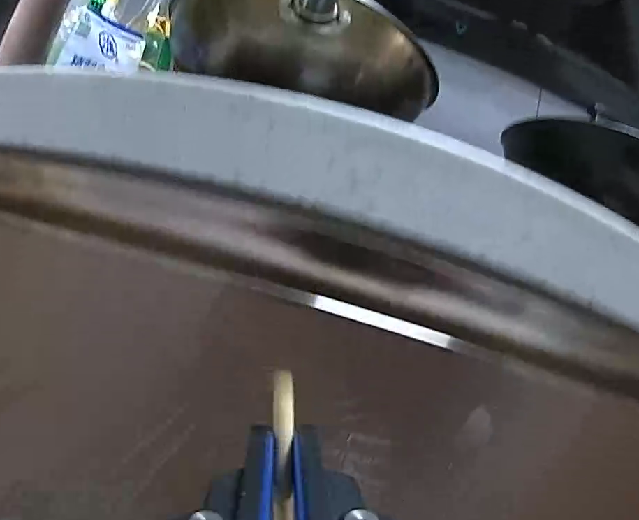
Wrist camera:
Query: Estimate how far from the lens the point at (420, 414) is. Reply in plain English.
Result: Depth: 0.180 m.
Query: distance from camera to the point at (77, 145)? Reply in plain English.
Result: I'd say 0.174 m.
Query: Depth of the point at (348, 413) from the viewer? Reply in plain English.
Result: Maybe 0.181 m.
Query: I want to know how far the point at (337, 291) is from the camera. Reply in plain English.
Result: 0.178 m from the camera.
